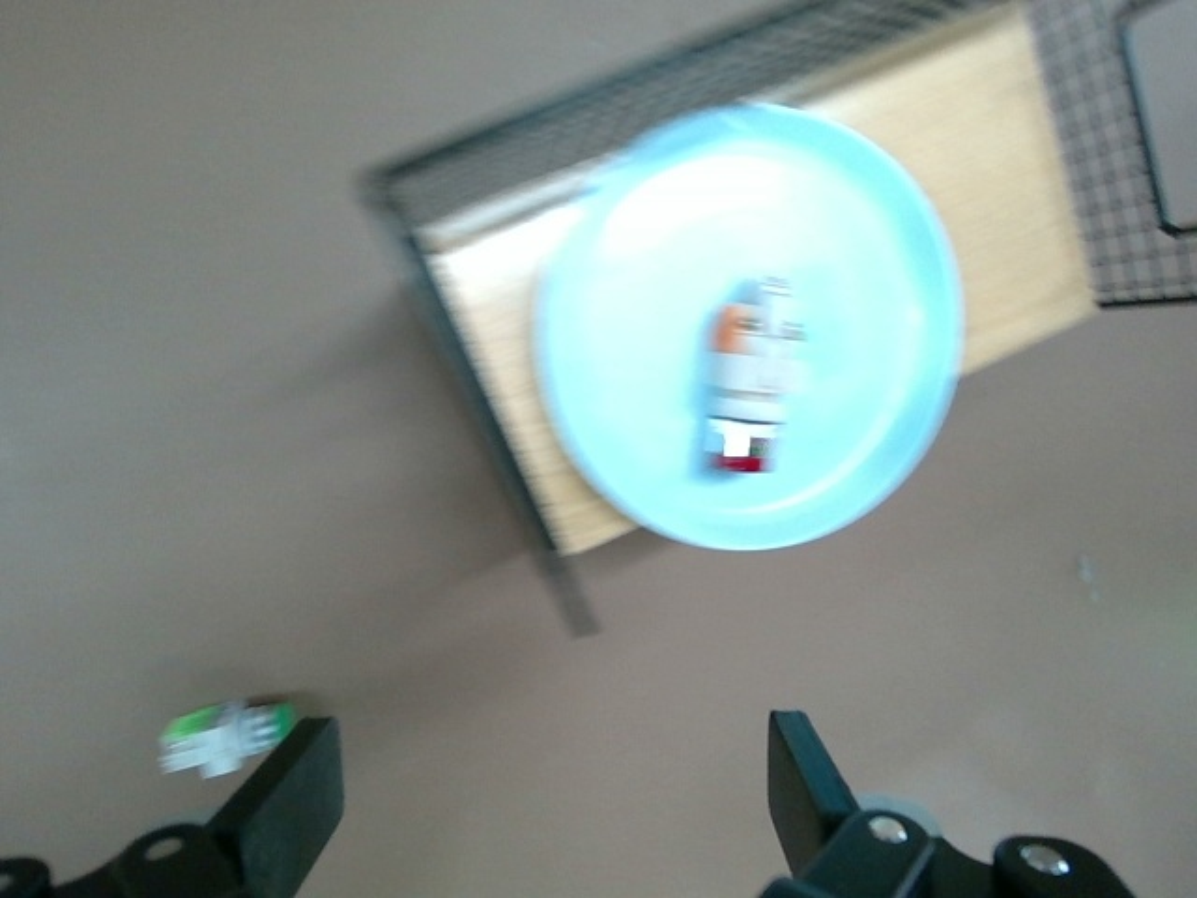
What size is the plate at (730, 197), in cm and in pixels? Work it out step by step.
Real size: about 18.7 cm
Edges: (651, 529), (850, 131)
Size in pixels = sqrt((850 - 651)^2 + (529 - 131)^2) = 445 px
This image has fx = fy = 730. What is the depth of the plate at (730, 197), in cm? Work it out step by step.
Depth = focal length * real size / size in pixels = 730 * 18.7 / 445 = 30.7 cm
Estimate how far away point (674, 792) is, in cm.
53.6
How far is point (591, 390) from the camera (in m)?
0.310
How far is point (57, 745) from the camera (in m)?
0.450
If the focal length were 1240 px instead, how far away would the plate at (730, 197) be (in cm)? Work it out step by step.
Depth = focal length * real size / size in pixels = 1240 * 18.7 / 445 = 52.1 cm
